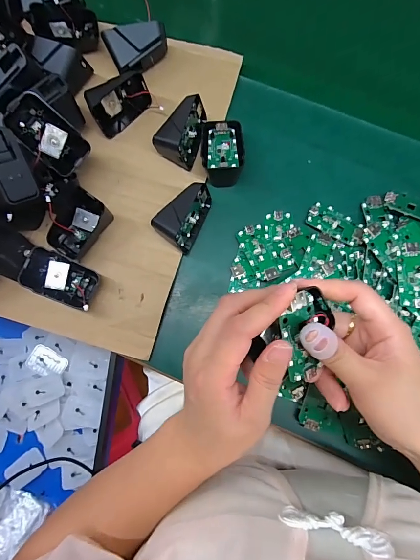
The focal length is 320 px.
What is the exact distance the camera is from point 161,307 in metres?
0.343

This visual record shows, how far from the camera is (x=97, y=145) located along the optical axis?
1.259 feet

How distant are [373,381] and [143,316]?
22.3 cm

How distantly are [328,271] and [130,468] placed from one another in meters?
0.259

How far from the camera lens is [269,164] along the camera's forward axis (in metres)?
0.369

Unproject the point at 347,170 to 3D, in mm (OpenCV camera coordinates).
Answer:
(153, -121, 364)

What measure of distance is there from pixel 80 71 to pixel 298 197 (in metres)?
0.287

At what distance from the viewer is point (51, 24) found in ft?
1.257

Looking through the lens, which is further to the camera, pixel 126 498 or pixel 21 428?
pixel 21 428

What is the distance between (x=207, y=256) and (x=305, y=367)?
6.76 inches

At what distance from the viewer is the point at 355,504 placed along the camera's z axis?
214mm

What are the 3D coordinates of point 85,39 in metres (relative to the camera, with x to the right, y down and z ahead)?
(-0.148, -0.286, 0.396)

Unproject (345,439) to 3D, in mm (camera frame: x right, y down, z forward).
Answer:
(135, 159, 319)

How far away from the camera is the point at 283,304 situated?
199 mm

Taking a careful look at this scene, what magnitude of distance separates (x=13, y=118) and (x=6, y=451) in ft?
1.874

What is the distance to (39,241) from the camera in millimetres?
369

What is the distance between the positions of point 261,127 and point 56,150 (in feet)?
0.730

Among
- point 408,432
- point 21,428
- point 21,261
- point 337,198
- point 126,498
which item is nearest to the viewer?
point 408,432

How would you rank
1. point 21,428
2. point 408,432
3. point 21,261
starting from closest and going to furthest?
point 408,432
point 21,261
point 21,428

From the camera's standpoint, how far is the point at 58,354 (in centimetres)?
59.2

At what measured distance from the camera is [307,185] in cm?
36.4

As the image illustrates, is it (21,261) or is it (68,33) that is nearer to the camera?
(21,261)
